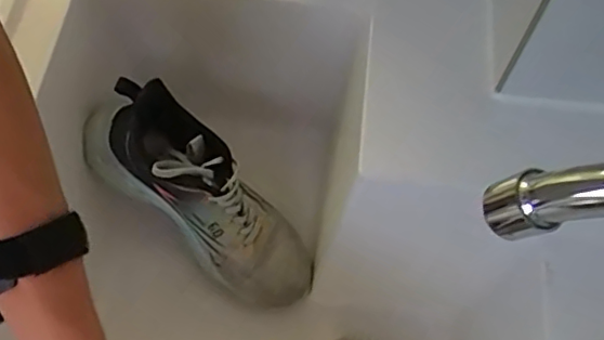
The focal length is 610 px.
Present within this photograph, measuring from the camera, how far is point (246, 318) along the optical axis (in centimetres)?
68.9

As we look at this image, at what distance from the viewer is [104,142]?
61.1 centimetres

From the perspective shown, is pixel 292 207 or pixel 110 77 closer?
pixel 110 77

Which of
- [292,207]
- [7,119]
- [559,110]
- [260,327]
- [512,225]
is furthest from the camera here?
[292,207]

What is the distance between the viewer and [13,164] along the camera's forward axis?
29.8 centimetres

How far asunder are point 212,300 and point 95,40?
1.010ft

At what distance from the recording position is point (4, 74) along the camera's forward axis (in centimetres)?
31.2

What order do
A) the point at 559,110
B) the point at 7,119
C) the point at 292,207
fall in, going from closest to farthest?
the point at 7,119
the point at 559,110
the point at 292,207

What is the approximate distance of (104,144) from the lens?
0.610 m

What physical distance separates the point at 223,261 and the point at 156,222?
0.112 metres

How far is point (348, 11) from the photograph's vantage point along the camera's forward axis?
57.1cm

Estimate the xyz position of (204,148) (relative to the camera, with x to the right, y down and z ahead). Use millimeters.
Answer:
(-99, -21, 620)

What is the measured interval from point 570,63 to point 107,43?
0.456m

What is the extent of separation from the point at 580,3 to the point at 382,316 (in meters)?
0.353

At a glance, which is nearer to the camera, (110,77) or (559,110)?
(559,110)

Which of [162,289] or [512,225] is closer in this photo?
[512,225]

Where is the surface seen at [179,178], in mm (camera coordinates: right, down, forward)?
(-117, 8, 584)

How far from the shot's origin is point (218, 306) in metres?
0.695

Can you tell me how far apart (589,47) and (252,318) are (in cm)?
44.2

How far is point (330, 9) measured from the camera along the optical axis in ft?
1.924

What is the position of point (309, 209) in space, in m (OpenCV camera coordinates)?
(0.009, 0.050, 0.781)

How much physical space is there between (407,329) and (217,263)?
20.8cm

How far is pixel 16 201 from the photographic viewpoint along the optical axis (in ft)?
0.978
